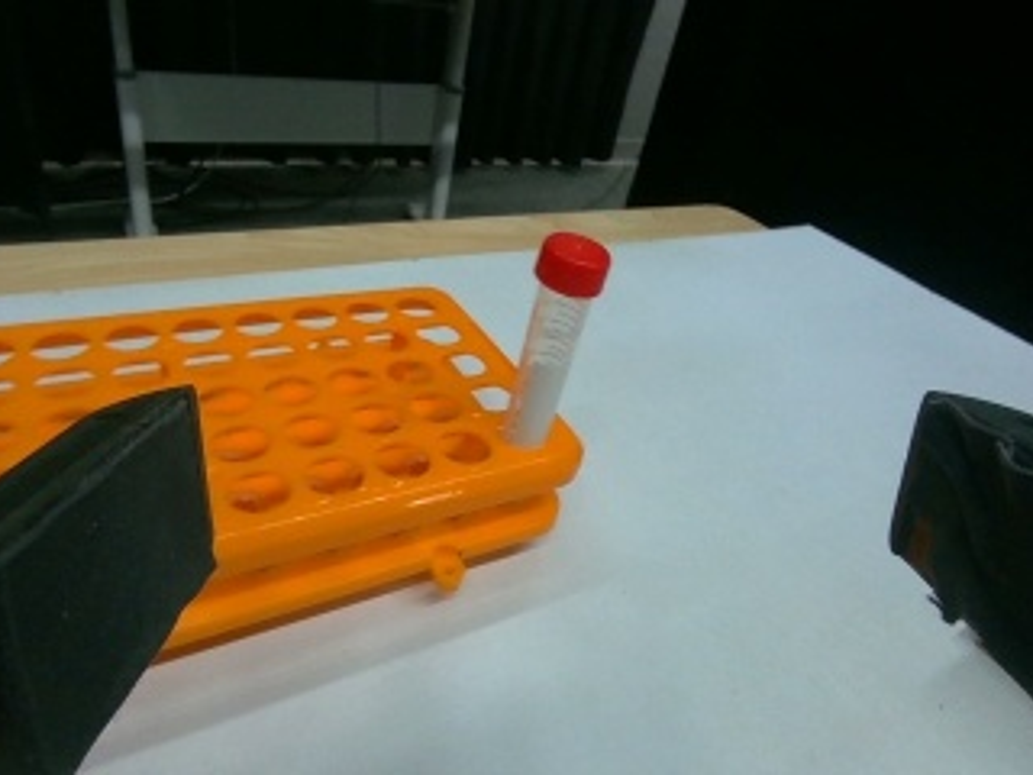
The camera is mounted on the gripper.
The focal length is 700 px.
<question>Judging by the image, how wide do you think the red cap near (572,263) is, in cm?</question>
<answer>2.0</answer>
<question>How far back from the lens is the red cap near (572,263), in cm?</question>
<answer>19.8</answer>
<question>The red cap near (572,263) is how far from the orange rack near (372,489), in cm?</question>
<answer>8.9</answer>
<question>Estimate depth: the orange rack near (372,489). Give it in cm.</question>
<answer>21.1</answer>
